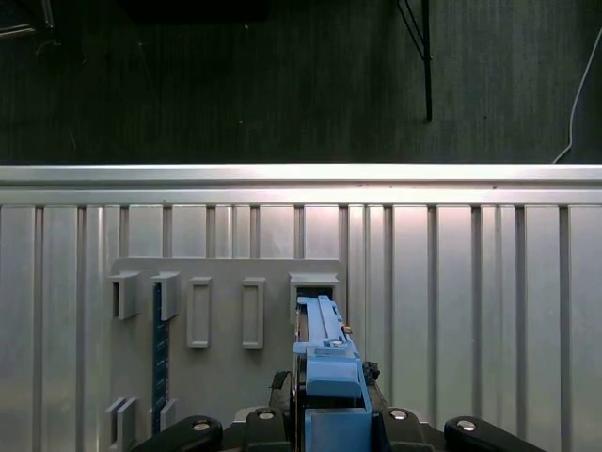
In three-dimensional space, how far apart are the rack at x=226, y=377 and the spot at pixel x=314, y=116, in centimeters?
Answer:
96.3
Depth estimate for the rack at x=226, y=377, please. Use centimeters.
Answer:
32.2
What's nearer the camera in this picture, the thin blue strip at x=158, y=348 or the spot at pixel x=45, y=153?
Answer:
thin blue strip at x=158, y=348
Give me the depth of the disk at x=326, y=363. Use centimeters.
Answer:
12.7
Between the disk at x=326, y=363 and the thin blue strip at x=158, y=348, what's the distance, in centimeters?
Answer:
22.4
